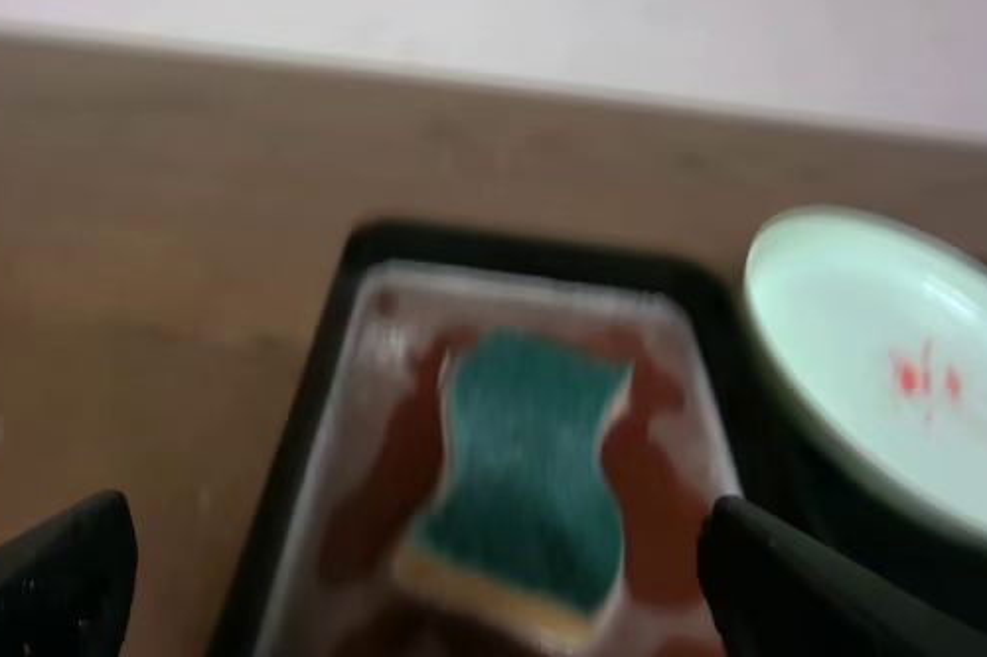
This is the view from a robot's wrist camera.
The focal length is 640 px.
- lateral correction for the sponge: right: 3.9 centimetres
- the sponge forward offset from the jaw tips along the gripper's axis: 11.8 centimetres
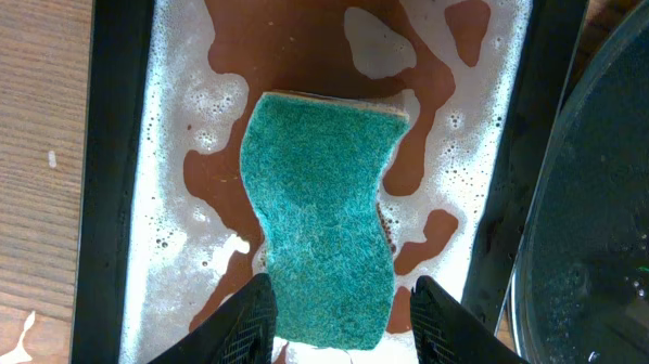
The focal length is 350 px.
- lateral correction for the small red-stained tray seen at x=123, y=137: left: 10.4 centimetres
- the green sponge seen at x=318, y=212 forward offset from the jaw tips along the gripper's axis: 6.2 centimetres
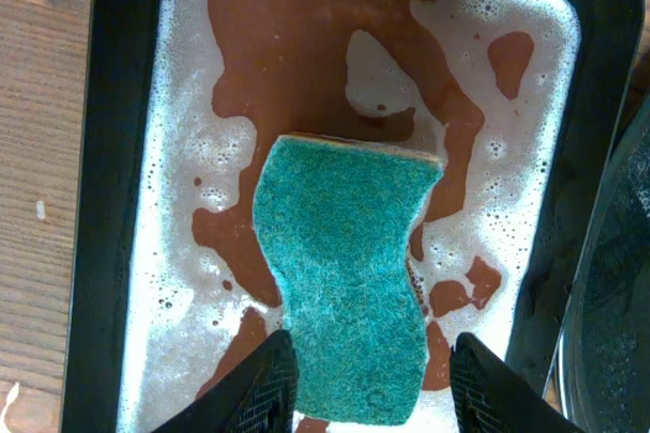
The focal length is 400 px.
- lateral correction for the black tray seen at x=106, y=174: left: 11.1 centimetres
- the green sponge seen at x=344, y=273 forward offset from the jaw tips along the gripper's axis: 6.2 centimetres
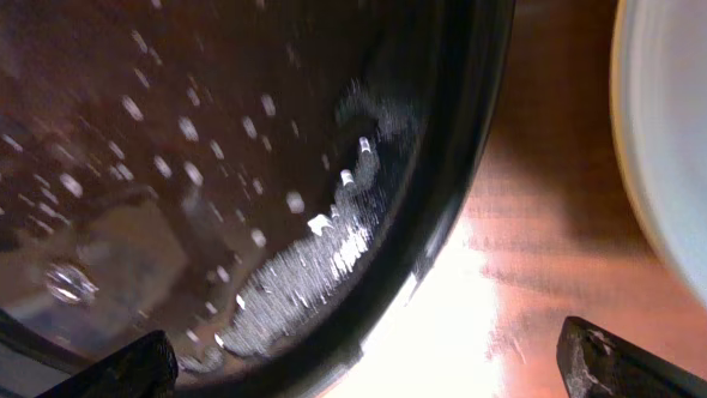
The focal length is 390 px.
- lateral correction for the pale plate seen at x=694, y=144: right: 8.3 centimetres
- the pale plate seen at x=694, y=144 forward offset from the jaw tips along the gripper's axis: 2.1 centimetres
